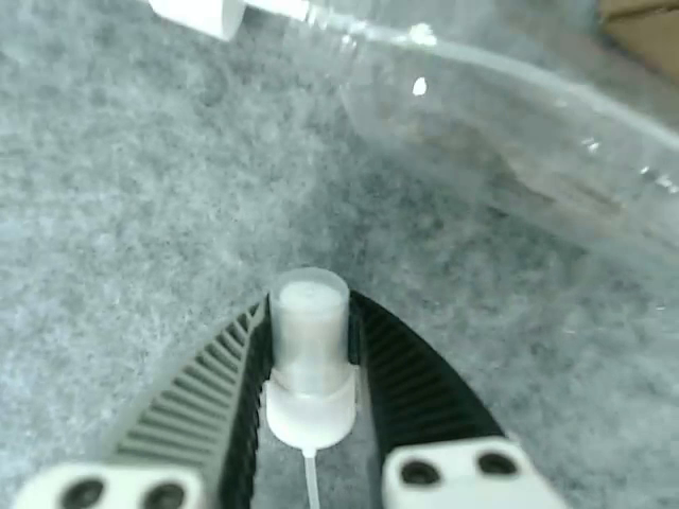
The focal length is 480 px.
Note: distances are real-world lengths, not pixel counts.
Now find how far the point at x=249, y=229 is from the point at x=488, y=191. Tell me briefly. Straight line: 2.6 inches.
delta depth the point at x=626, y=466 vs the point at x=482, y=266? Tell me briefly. The point at x=626, y=466 sits 1.3 inches further back.
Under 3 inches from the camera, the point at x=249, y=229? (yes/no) no
